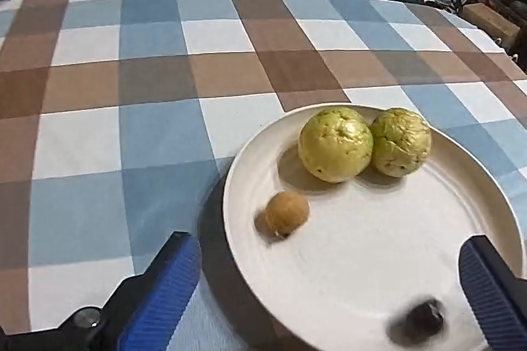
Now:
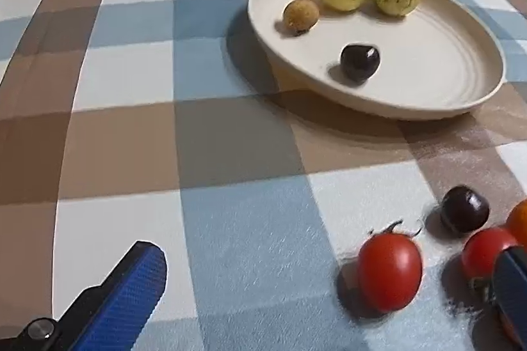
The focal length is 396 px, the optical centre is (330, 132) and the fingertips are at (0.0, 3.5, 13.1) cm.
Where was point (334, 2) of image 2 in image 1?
[326, 177]
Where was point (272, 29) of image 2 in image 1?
[253, 228]
